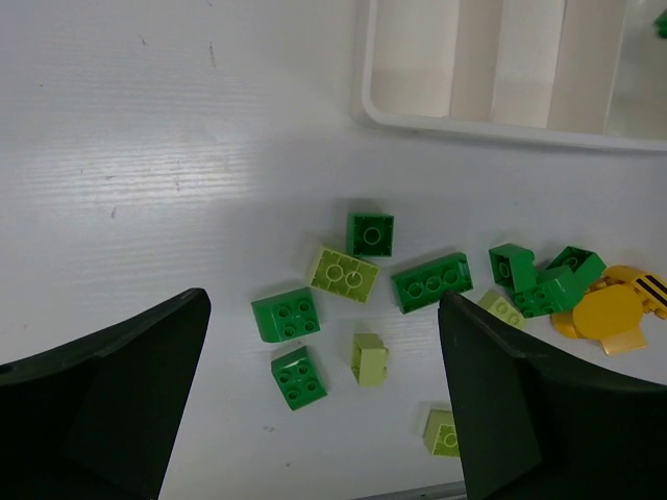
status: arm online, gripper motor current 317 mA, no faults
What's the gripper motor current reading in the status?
317 mA
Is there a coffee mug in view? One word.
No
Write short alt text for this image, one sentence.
Toy building bricks scattered on a white surface below a robot gripper's view, near a white bin.
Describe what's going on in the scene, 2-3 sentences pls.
Dark green and lime toy bricks are scattered over a glossy white surface, with a yellow-orange toy piece over at the right. A white divided container sits at the top right, partly out of frame. Two black gripper fingers reach in from the lower left and lower right.
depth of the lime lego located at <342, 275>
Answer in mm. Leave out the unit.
309
